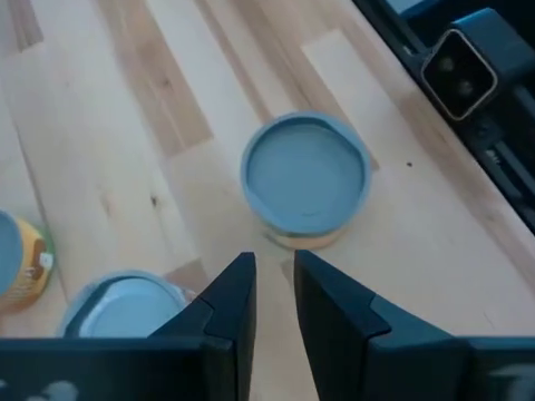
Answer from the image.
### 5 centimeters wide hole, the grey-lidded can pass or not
no

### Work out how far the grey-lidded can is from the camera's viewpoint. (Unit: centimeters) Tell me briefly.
It's roughly 18.6 centimeters from the lens.

